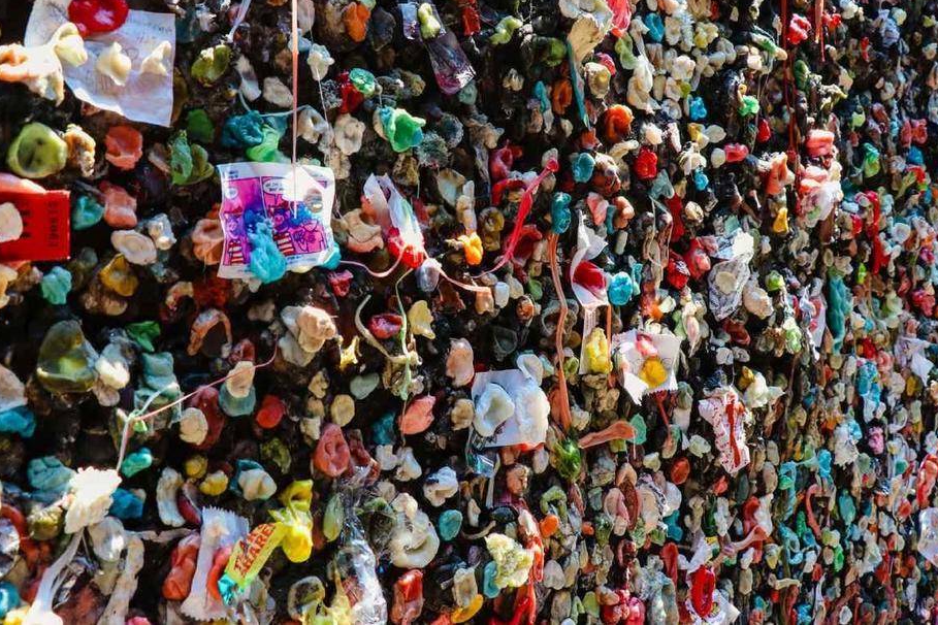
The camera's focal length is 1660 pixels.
Between the white handwritten note at pixel x=133, y=44 and the dangling gum strand at pixel x=560, y=340, the one lying at greater depth is the dangling gum strand.
At its longest, the dangling gum strand at pixel x=560, y=340 measures roughly 3 inches.
